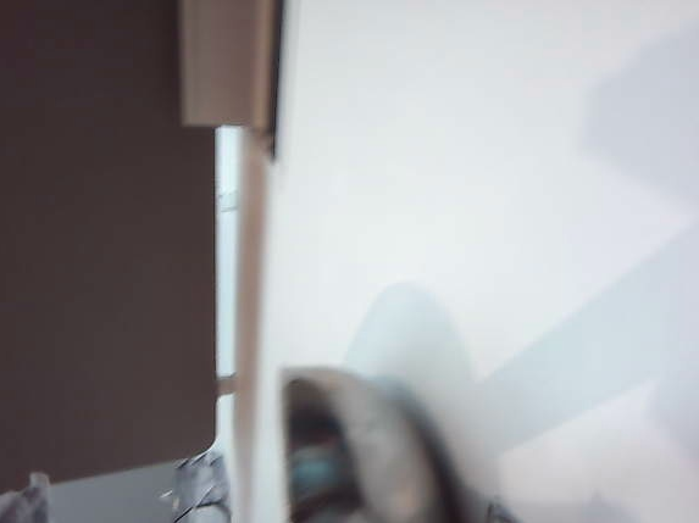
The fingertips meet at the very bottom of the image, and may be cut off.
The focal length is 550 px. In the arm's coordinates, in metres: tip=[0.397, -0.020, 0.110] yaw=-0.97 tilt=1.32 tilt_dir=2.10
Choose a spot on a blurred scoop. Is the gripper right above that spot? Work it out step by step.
Blurred scoop: pixel (365, 476)
Where the gripper would land: (657, 436)
Offset right in the image ≈ -0.050 m
Offset up in the image ≈ -0.053 m
Image right, in the arm's axes = (cos(yaw), sin(yaw)) = (cos(-0.97), sin(-0.97)) = (0.565, -0.825)
Image up, in the arm's axes = (-sin(yaw), cos(yaw)) = (0.825, 0.565)
Move = offset right × image right + offset up × image up = -0.050 × (0.565, -0.825) + (-0.053) × (0.825, 0.565) = (-0.072, 0.011) m
Target = tip + move = (0.397, -0.020) + (-0.072, 0.011) = (0.325, -0.009) m
Distance to move = √((-0.072)² + 0.011²) = 0.073 m
Lined up (within 0.02 m)? 0.073 ≥ 0.02, so no
